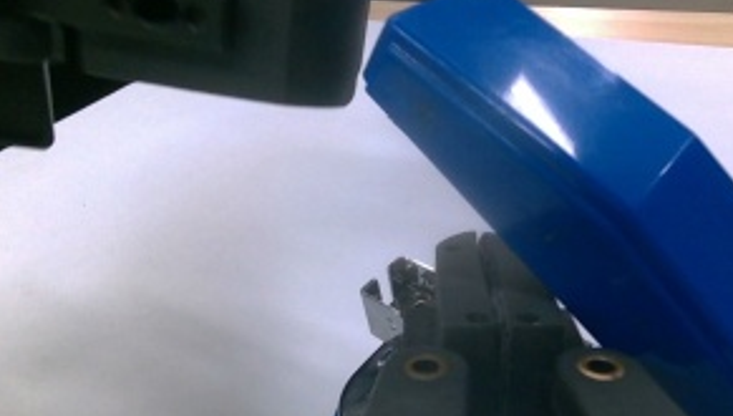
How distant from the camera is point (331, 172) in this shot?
0.828 ft

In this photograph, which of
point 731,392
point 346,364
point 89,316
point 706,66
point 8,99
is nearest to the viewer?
point 731,392

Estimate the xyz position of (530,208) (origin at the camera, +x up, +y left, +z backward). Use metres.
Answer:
(0.000, -0.026, -0.084)

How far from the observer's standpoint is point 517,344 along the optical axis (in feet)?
0.233

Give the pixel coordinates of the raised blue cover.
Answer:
(653, 218)

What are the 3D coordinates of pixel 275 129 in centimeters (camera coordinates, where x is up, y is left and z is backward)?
(4.1, 4.7, -30.1)

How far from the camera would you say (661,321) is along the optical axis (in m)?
0.063

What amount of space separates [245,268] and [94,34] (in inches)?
5.42

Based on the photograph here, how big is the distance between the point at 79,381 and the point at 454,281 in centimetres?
15.3

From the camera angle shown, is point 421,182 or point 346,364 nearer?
point 346,364

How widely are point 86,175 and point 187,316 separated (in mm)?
157

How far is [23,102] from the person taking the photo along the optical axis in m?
0.127

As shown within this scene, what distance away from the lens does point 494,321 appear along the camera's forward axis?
0.240ft

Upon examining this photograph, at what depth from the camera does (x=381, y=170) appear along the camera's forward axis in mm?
243

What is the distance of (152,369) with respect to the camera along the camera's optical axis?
0.181 m

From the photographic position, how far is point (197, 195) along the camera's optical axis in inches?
10.46

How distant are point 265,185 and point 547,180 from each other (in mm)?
191

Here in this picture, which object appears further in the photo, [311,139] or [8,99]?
[311,139]
